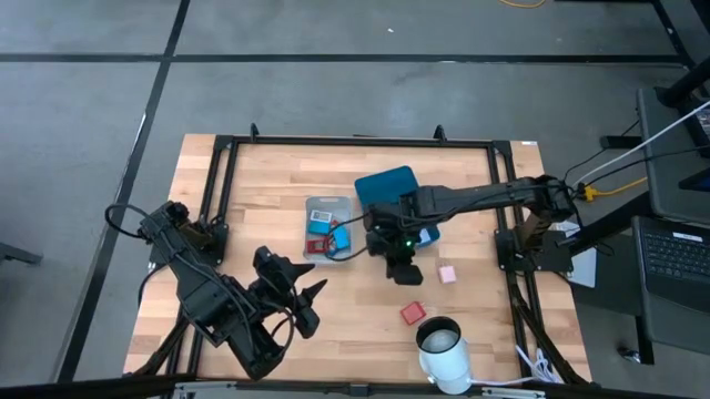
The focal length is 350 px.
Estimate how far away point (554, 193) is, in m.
0.68
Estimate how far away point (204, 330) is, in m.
0.51
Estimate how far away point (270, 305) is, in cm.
58.6
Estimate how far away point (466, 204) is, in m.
0.67
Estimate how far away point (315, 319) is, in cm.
57.9
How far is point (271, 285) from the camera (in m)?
0.58
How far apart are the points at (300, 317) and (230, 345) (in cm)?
11.4
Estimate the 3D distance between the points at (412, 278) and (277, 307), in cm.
28.8
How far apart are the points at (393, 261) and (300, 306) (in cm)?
27.8
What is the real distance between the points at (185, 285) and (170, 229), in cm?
11.5
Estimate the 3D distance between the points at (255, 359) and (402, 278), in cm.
34.4
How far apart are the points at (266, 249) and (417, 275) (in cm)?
31.7
